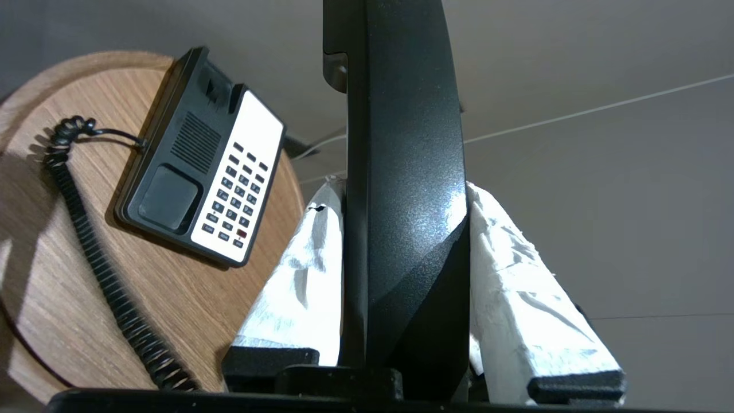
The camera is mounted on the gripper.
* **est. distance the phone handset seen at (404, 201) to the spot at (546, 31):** 64.4 centimetres
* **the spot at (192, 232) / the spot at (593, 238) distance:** 81.1 centimetres
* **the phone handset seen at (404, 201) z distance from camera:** 9.7 centimetres
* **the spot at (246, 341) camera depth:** 6.4 centimetres
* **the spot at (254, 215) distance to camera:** 46.4 centimetres
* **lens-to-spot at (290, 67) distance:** 63.6 centimetres
